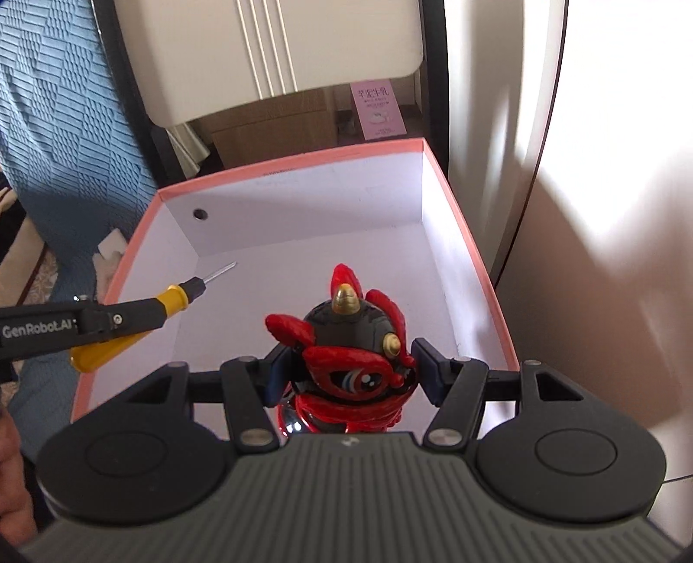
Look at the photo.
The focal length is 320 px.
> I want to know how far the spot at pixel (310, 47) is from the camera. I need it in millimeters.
The spot at pixel (310, 47) sits about 246 mm away.
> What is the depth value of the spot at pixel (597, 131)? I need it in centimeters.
Somewhere near 20.3 cm.
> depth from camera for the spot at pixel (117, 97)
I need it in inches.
The camera is 9.6 in from the spot at pixel (117, 97).
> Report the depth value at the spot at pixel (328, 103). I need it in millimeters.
That's 899 mm.
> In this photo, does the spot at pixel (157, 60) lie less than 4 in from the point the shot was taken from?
no
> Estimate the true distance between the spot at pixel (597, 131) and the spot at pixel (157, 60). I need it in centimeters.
The distance is about 42.2 cm.
